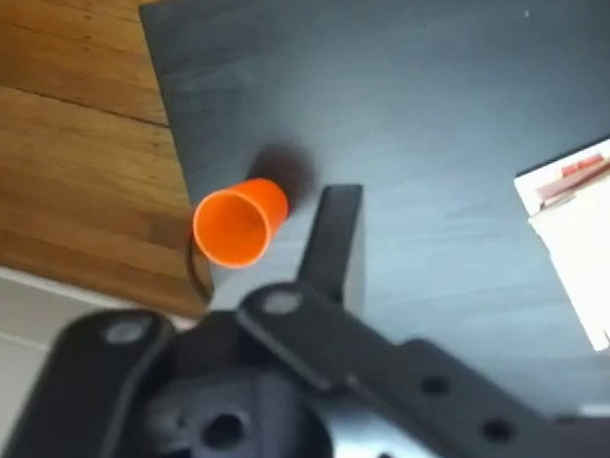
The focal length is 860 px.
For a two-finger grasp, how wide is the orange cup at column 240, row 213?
About 9.4 cm.

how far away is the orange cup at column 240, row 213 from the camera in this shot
Depth: 88.4 cm.

